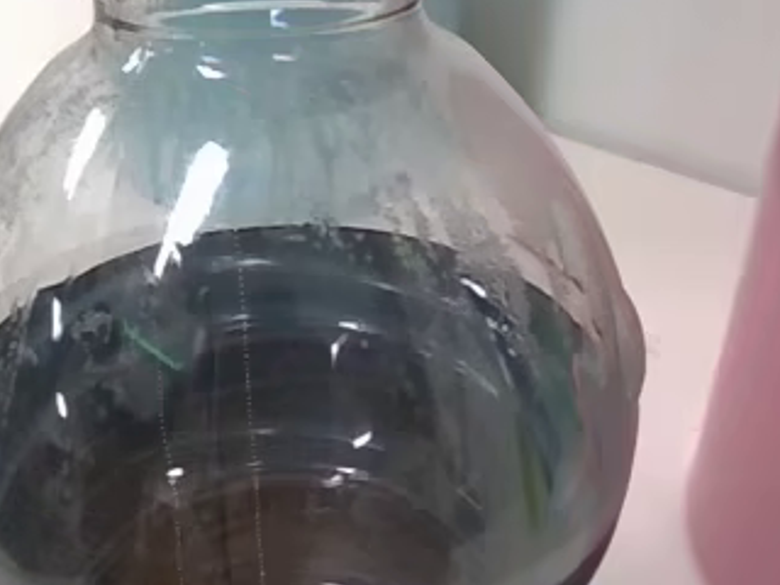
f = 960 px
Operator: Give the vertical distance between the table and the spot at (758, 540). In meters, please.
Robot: 0.029
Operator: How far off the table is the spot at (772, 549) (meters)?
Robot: 0.030
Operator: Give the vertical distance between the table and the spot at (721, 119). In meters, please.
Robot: 0.023
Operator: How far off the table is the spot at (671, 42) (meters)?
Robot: 0.051
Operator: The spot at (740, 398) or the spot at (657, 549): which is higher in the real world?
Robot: spot at (740, 398)
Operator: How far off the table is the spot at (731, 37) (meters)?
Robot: 0.058
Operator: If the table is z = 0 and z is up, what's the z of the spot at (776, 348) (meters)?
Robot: 0.072
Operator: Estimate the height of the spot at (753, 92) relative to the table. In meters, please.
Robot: 0.038
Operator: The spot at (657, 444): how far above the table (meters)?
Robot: 0.000
